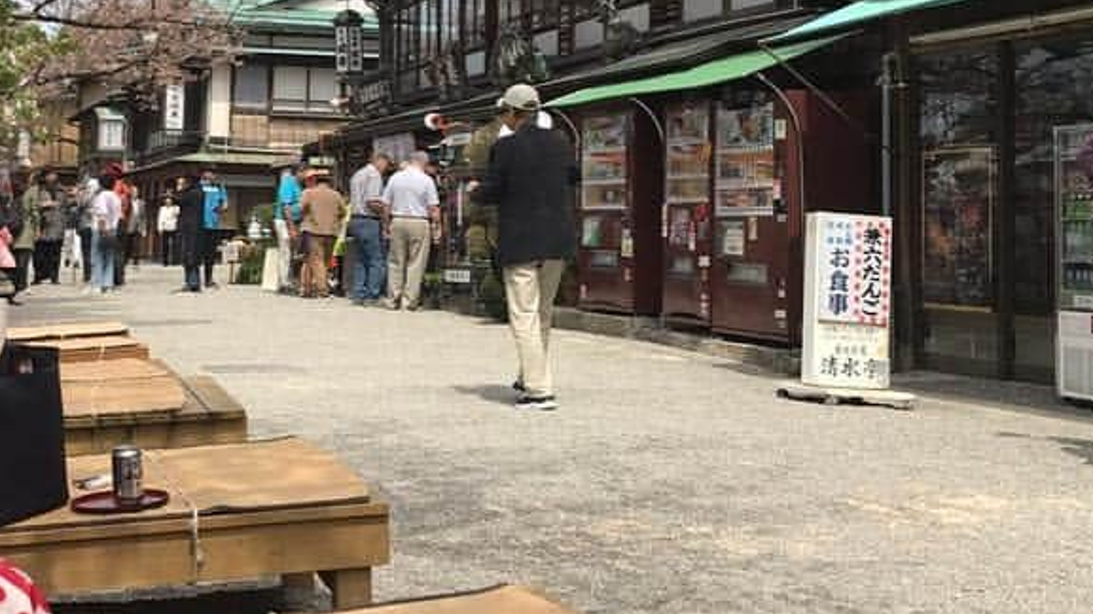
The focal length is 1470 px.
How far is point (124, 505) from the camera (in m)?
3.65
